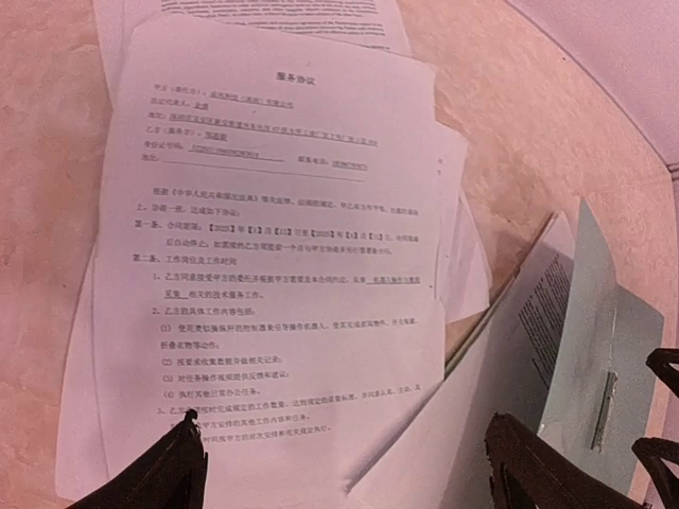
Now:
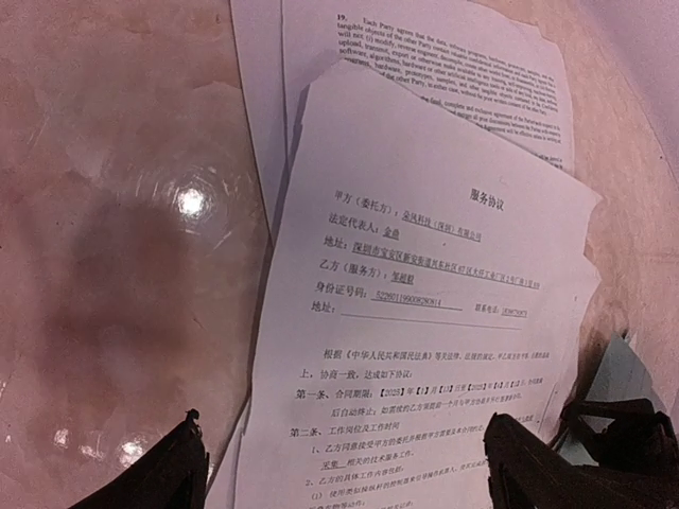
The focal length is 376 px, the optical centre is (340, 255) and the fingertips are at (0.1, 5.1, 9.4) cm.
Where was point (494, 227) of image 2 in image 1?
[307, 97]
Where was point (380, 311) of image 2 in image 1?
[197, 159]
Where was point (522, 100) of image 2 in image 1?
[331, 9]
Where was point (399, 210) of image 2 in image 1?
[207, 91]
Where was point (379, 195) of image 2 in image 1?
[189, 83]
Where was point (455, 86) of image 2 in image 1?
[258, 11]
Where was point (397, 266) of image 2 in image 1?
[209, 128]
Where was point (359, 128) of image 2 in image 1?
[171, 47]
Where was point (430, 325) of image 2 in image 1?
[250, 172]
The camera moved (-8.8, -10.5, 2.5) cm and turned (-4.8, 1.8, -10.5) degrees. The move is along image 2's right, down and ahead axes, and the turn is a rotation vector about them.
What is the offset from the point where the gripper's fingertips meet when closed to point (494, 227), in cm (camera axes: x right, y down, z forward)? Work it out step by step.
Same point in image 1: (307, 97)
Lens distortion: too large to triangulate
Depth by eye ≈ 18.4 cm
Right of the camera ≈ 8.0 cm
Down from the camera ≈ -1.5 cm
Offset = (right, down, depth) - fingertips = (8.0, -1.5, 18.4) - (0.1, 5.1, 9.4) = (7.9, -6.6, 9.0) cm
Is that point where the fingertips would close? no
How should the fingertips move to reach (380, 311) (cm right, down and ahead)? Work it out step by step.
Same point in image 1: (197, 159)
Lens distortion: small
Corrected for the turn = (197, 159) rotated by (4.8, -1.8, 10.5) degrees = (203, 97)
Parallax in y = 97 - 311 = -214 px
Pixels from centre = 97 - 255 = -158 px
Depth = (focal length * move down - pixels from centre * move ahead) / parallax = (376 * (-10.5) - (-158) * 2.5) / (-214) = (-3948 - (-395)) / (-214) = -3553 / (-214) = 16.6 cm
Right of the camera = (x - centre x) * depth / focal length = (380 - 340) * 16.6 / 376 = 1.8 cm
Down from the camera = (y - centre y) * depth / focal length = (311 - 255) * 16.6 / 376 = 2.5 cm
Offset = (right, down, depth) - fingertips = (1.8, 2.5, 16.6) - (0.1, 5.1, 9.4) = (1.7, -2.6, 7.2) cm
Is that point where the fingertips would close? no
